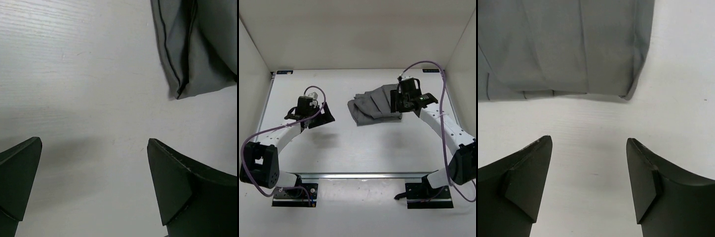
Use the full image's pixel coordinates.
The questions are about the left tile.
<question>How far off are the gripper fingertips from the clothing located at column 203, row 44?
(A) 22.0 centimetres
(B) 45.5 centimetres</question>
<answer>A</answer>
